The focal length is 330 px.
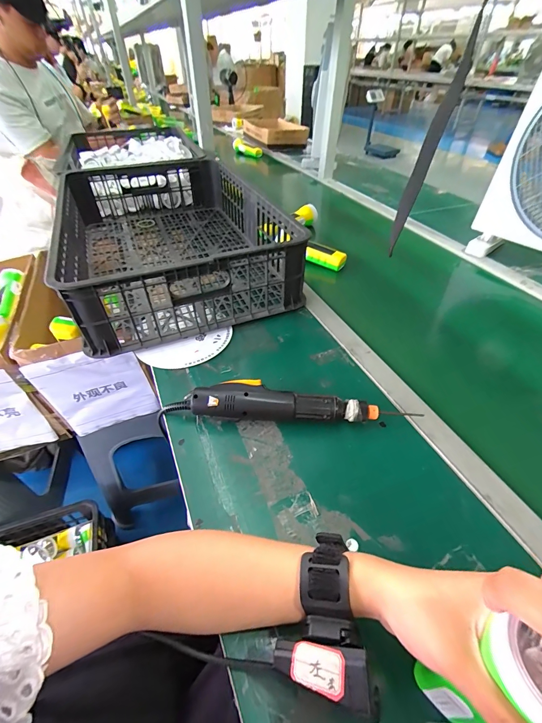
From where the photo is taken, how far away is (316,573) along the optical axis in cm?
23.8

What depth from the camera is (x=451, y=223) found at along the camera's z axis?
1106 millimetres

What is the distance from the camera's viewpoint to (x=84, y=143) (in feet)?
3.815

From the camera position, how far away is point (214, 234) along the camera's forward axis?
85.9cm

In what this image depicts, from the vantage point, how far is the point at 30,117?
1156 mm

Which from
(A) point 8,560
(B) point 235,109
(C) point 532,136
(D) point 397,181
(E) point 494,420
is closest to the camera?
(A) point 8,560

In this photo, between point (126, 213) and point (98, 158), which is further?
point (98, 158)

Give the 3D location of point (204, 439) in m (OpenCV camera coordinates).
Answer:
(-0.086, 0.101, 0.425)

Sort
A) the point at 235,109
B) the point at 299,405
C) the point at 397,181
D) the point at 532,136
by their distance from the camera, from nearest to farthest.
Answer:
the point at 299,405
the point at 532,136
the point at 397,181
the point at 235,109

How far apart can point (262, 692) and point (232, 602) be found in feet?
0.266

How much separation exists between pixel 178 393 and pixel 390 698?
393mm

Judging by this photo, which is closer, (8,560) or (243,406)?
(8,560)

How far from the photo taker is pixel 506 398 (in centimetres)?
88.8

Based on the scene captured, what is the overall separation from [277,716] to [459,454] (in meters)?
0.314

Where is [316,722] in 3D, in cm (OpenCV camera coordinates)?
(3.4, 27.0, 24.4)

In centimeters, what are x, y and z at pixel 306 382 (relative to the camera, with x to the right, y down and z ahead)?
(5.3, 3.2, 49.4)

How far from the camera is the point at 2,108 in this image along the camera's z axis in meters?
1.145

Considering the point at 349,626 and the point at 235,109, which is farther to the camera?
the point at 235,109

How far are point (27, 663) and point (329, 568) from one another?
0.649ft

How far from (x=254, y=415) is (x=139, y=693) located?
0.324 metres

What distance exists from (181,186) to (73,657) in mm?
1008

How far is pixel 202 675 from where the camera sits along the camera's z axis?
0.381m

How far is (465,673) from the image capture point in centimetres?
16.8
